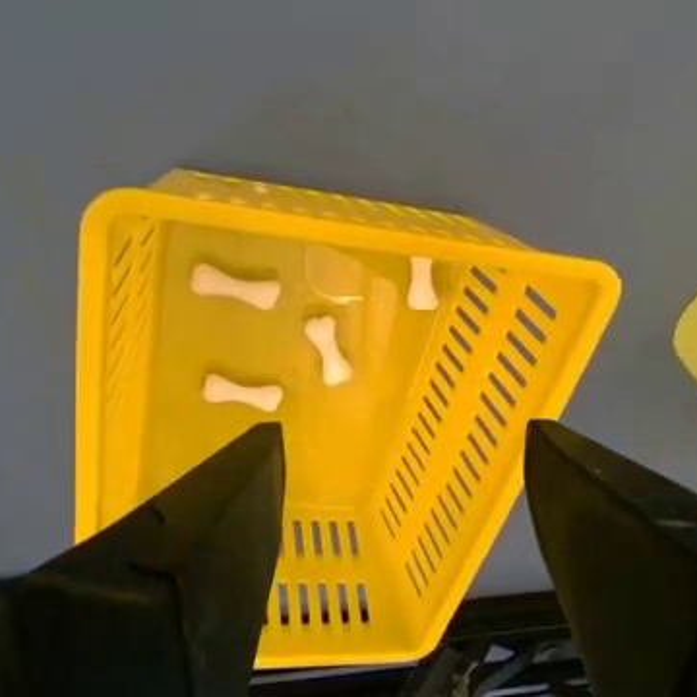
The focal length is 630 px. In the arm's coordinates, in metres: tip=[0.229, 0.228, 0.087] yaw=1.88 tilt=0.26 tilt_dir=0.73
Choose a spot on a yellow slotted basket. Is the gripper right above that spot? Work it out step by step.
Yellow slotted basket: at (316, 417)
Where the gripper would land: (356, 238)
Gap right in the picture ≈ -0.014 m
Gap up in the picture ≈ -0.067 m
Picture right, in the arm's axes = (cos(yaw), sin(yaw)) = (cos(1.88), sin(1.88)) = (-0.304, 0.953)
Picture up, in the arm's axes = (-sin(yaw), cos(yaw)) = (-0.953, -0.304)
Move = gap right × picture right + gap up × picture up = -0.014 × (-0.304, 0.953) + (-0.067) × (-0.953, -0.304) = (0.068, 0.007) m
Goal = tip + move = (0.229, 0.228) + (0.068, 0.007) = (0.297, 0.235) m
Length of the move = √(0.068² + 0.007²) = 0.068 m
Lined up (within 0.02 m)? 0.068 ≥ 0.02, so no
